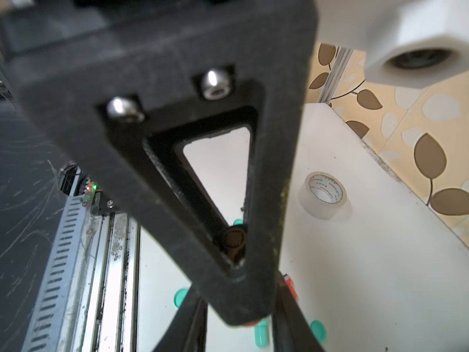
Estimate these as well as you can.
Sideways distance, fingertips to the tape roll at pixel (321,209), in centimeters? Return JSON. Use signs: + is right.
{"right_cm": 18.0}
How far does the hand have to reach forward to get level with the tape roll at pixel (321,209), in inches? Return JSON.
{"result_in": 11.7}
